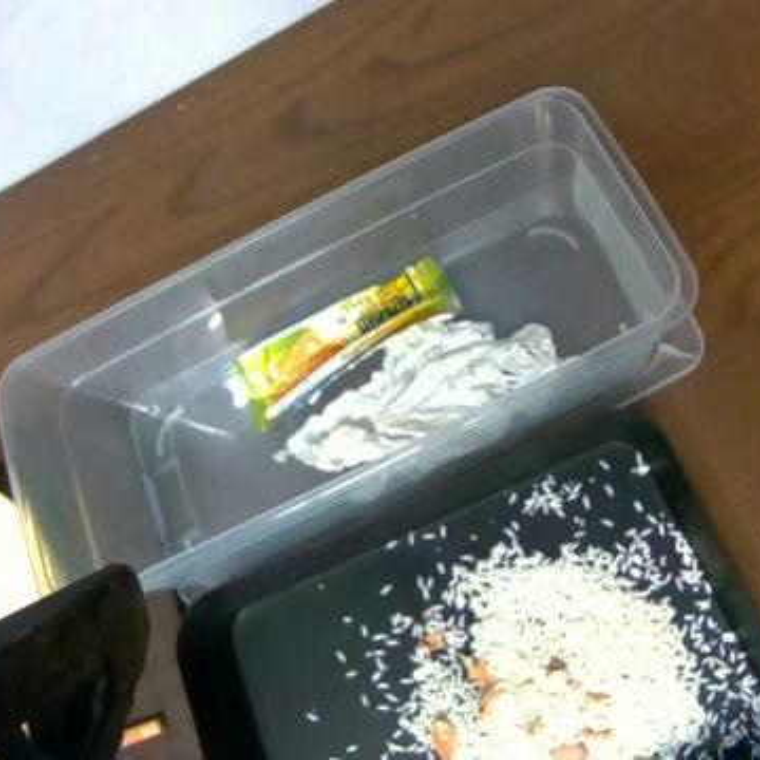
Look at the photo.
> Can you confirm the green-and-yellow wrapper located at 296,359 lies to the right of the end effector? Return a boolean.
false
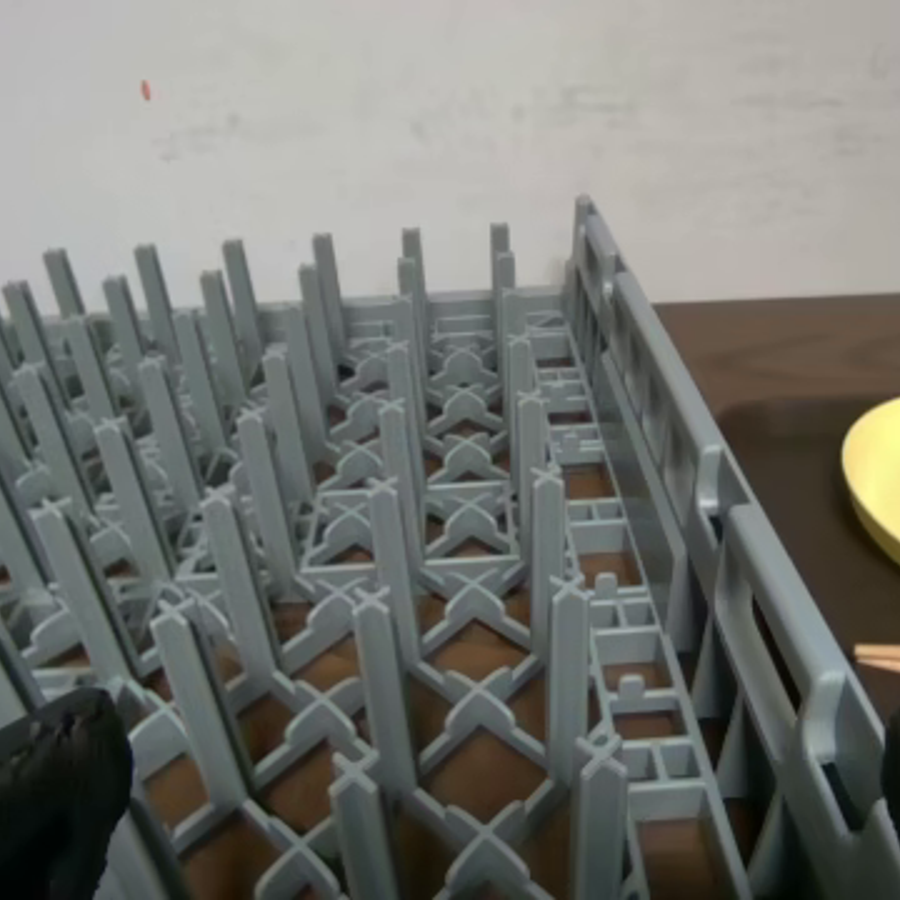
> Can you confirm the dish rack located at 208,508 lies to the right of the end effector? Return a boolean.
false
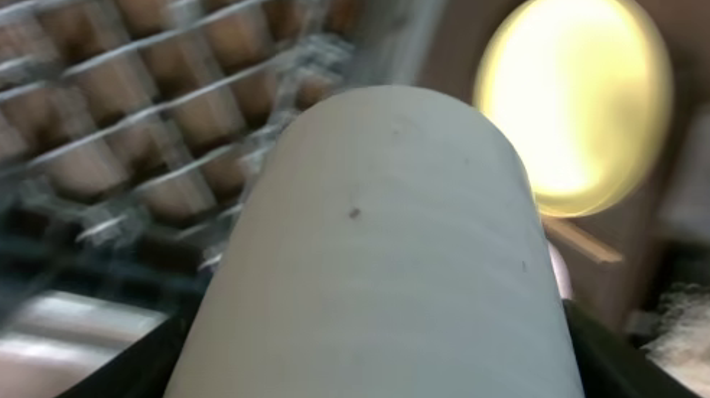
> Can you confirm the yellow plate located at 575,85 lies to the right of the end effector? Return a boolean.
true
